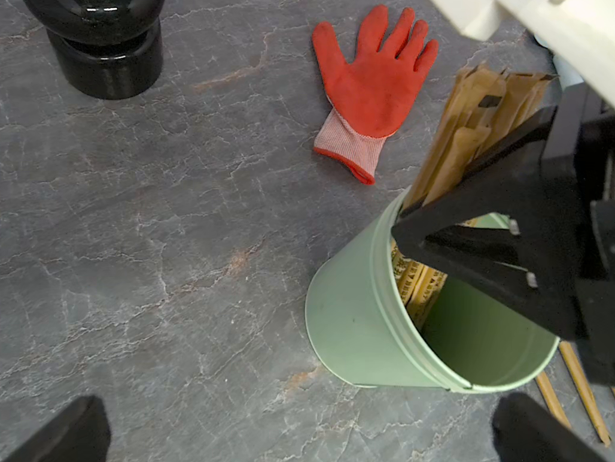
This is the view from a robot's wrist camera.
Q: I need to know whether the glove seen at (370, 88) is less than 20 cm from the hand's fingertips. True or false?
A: false
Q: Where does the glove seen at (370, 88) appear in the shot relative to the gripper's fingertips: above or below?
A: above
